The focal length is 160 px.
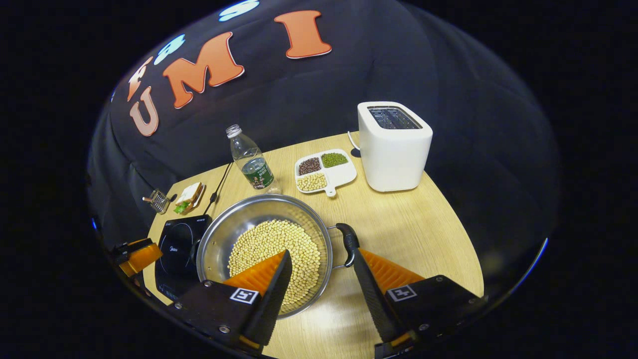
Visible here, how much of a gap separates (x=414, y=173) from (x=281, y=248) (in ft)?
0.976

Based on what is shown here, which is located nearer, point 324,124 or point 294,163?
point 294,163

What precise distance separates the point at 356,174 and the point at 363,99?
37.9cm

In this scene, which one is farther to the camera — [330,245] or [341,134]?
[341,134]

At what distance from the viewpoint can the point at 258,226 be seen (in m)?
0.309

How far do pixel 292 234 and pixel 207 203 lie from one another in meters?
0.363

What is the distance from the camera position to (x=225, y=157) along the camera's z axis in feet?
2.078

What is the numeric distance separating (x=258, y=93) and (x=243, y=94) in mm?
60

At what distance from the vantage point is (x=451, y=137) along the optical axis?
51.6cm

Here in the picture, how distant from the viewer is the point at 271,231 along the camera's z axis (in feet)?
0.969

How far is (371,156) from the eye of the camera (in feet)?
0.914

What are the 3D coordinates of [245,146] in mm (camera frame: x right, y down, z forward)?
(-144, -80, 279)

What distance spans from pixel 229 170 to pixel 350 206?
0.500 metres

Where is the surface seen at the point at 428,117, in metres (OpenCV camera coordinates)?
(0.510, -0.348, 0.563)

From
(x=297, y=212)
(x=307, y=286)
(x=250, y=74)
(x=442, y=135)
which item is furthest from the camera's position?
(x=442, y=135)

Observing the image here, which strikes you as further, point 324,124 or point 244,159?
point 324,124

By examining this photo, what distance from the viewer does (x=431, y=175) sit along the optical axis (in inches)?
27.09

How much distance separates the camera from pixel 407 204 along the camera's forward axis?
0.290 m

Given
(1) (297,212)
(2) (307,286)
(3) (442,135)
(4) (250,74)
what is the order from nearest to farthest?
(2) (307,286)
(1) (297,212)
(4) (250,74)
(3) (442,135)

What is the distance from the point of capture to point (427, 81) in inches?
16.76

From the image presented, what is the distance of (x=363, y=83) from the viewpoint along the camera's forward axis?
0.465 m

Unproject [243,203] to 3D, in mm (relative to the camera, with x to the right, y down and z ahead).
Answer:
(-156, 47, 302)

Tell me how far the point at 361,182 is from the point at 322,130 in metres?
0.354
